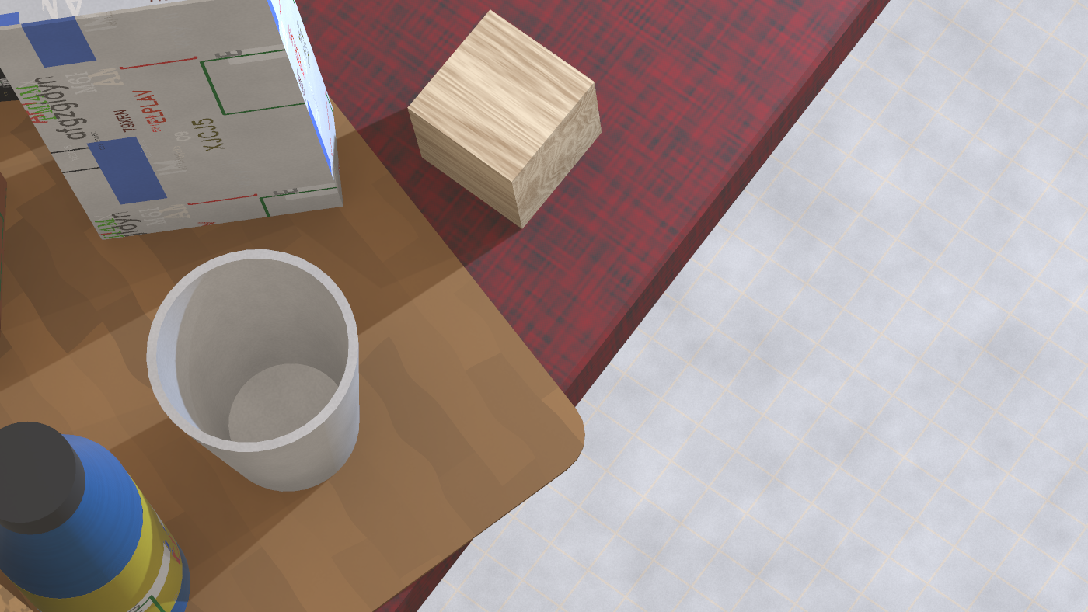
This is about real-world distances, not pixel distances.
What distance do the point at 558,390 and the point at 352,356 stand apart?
9.9cm

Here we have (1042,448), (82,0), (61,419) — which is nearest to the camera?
(82,0)

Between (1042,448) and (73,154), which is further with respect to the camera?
(1042,448)

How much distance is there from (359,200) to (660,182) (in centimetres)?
10.2

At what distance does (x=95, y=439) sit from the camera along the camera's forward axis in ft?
3.396

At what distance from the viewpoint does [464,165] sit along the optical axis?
40.61 inches

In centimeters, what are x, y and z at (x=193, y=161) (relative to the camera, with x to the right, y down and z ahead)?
(-11.2, -4.6, 100.3)

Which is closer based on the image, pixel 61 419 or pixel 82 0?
pixel 82 0

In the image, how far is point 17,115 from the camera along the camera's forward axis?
42.35 inches

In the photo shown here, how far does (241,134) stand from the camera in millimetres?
988

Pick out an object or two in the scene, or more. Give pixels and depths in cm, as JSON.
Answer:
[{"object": "block", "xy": [506, 118], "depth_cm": 101.6}]

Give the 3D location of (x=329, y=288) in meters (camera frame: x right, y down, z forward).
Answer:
(-0.066, -0.005, 0.962)

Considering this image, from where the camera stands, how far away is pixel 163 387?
95.7cm

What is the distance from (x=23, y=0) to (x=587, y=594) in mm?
1069

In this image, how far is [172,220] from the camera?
1049 millimetres

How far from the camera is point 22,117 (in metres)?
1.075

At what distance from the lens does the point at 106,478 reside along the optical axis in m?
0.918
